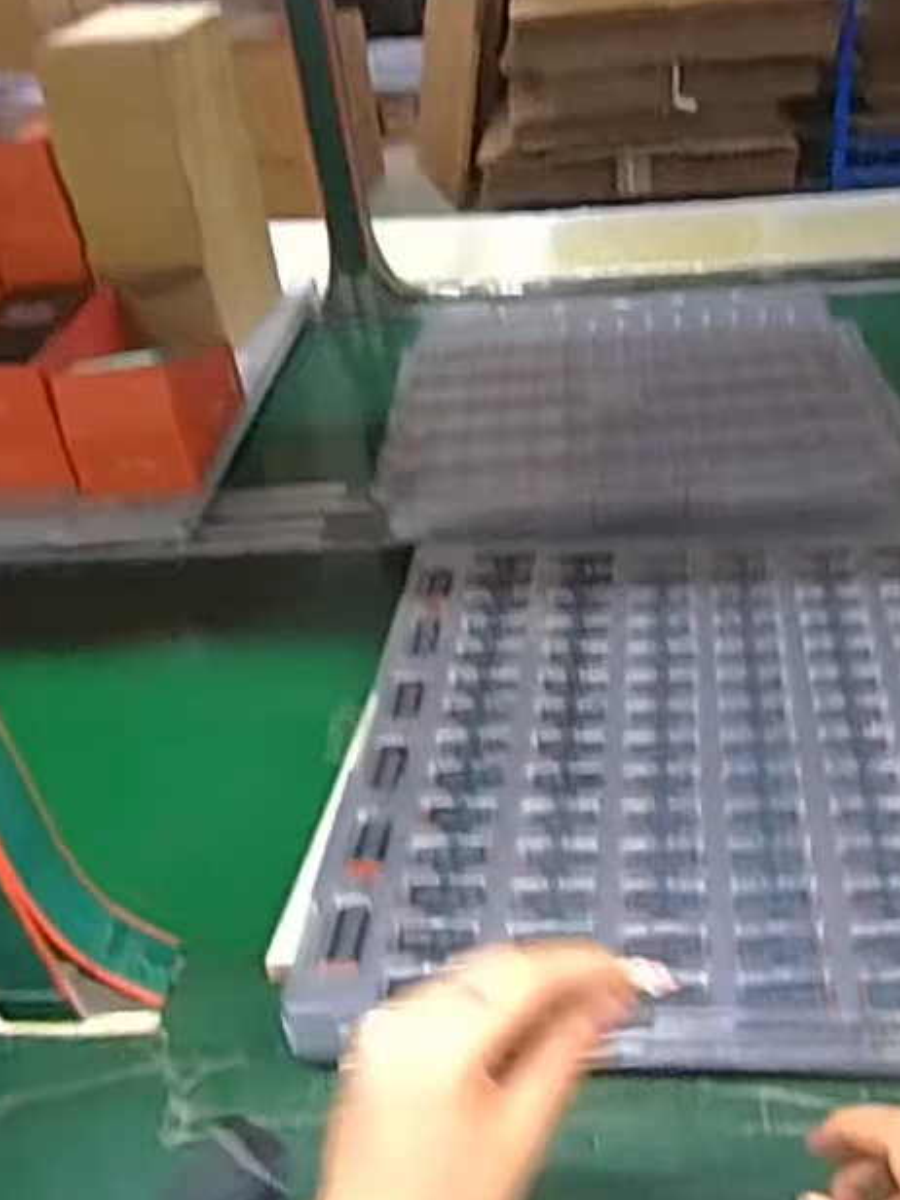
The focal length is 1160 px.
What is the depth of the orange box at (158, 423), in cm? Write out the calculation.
Edges: (53, 404), (242, 404)
Real size ≈ 16.3 cm
Apparent size = 242 − 53 = 189 px
Depth = focal length × real size ÷ apparent size = 1160 × 16.3 ÷ 189 = 100.0 cm
